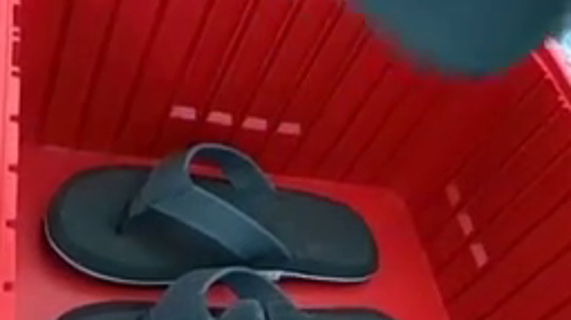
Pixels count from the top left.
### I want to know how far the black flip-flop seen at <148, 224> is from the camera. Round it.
54 centimeters

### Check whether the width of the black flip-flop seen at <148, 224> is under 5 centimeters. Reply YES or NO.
NO

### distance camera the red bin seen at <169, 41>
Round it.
53 centimeters

